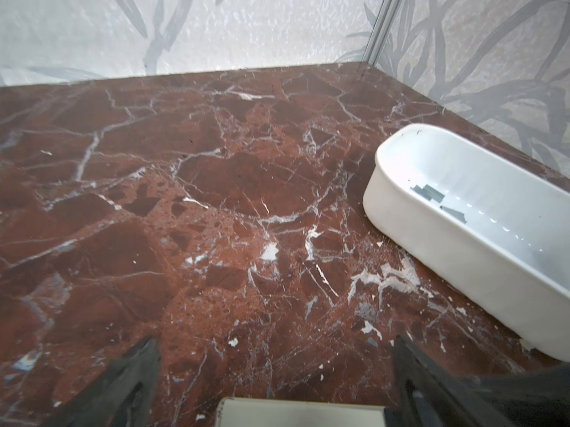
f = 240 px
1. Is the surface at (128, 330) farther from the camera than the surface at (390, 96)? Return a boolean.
False
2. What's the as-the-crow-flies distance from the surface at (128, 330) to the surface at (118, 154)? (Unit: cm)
18.9 centimetres.
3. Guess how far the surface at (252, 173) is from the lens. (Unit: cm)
28.8 centimetres.
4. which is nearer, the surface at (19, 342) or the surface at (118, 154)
The surface at (19, 342).
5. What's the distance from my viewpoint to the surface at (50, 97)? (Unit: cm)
30.2 centimetres.
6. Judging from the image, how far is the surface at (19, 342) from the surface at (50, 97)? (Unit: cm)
30.6 centimetres.
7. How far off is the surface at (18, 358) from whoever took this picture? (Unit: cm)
13.9 centimetres.
